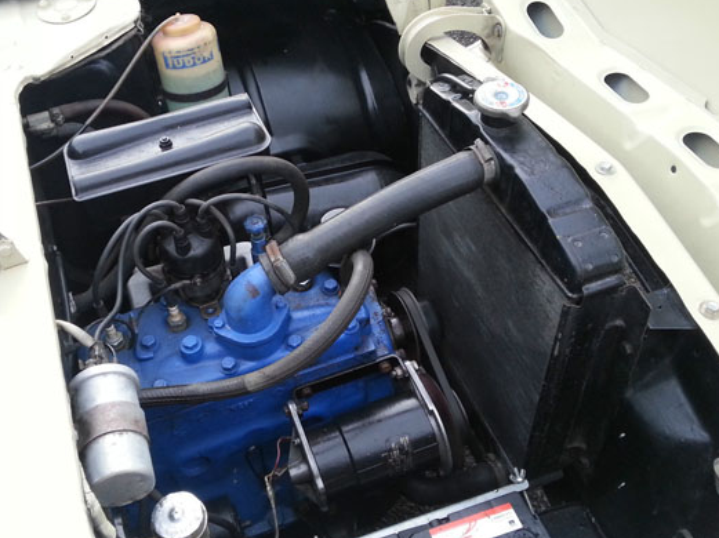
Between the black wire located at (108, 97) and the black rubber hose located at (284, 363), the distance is forty-six centimetres.
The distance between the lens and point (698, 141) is one hundred twenty-eight centimetres.
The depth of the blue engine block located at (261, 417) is one hundred forty-seven centimetres.
